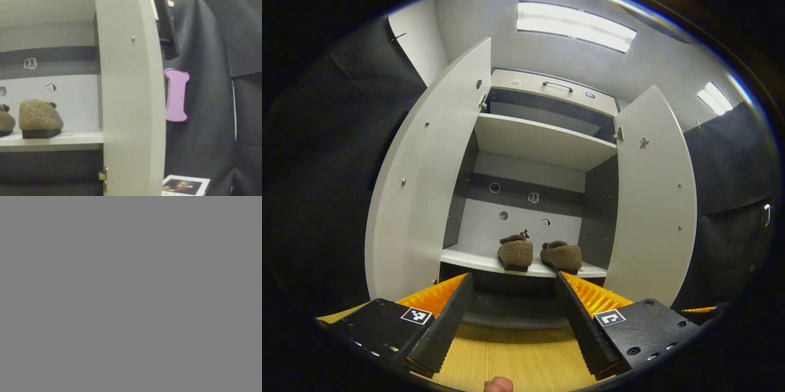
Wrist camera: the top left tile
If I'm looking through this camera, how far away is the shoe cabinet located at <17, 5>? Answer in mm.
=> Roughly 533 mm
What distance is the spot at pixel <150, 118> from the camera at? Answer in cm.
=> Roughly 19 cm
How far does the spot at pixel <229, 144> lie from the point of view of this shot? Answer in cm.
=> Roughly 109 cm
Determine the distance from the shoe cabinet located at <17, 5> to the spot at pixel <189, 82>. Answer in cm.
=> Roughly 89 cm
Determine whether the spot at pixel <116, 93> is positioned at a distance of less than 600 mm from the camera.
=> Yes
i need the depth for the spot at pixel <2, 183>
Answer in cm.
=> Roughly 53 cm
